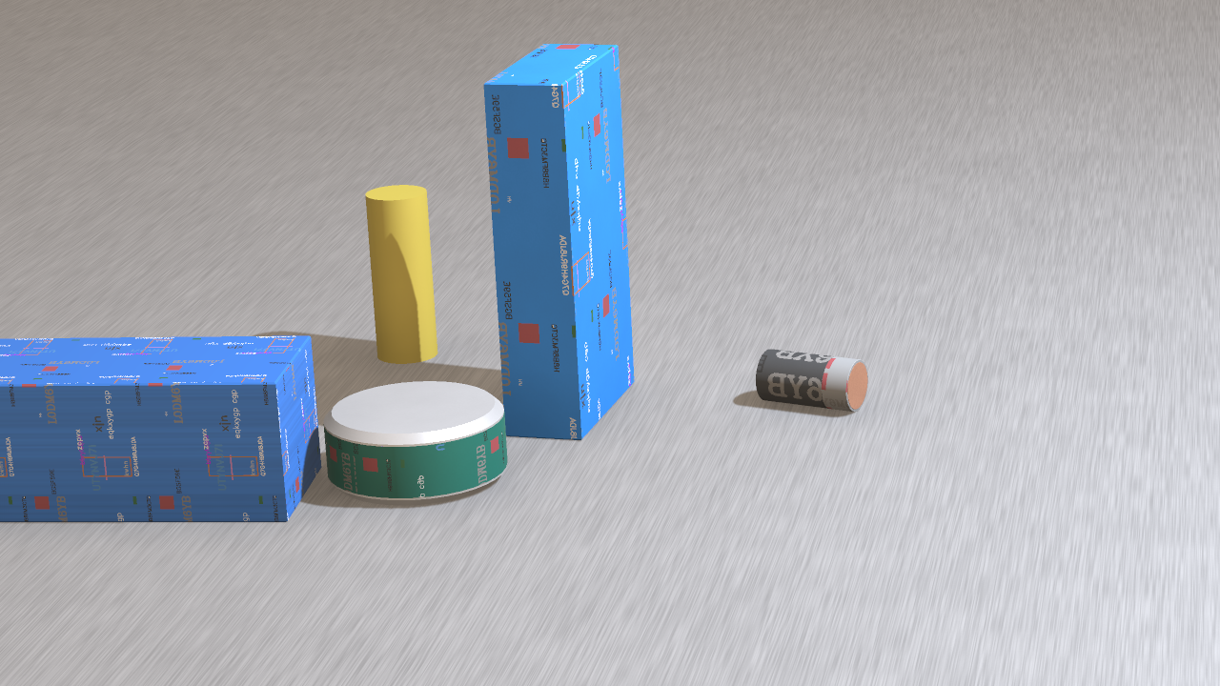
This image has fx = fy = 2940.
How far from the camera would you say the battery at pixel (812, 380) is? 1.45 m
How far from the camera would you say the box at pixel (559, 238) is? 1.40 m
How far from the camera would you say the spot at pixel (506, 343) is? 1.43 m
